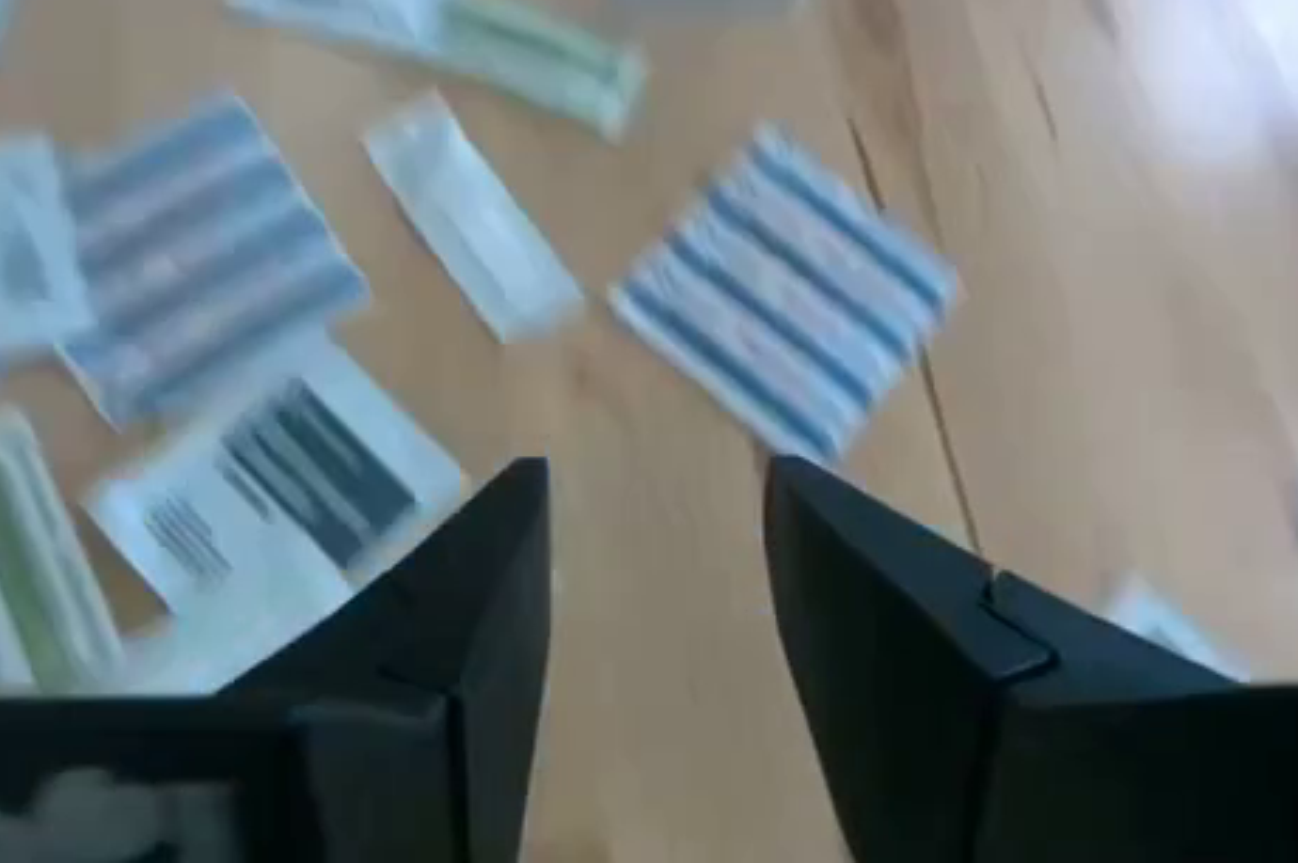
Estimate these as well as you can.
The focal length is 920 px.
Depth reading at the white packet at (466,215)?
0.208 m
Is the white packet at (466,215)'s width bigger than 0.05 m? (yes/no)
No
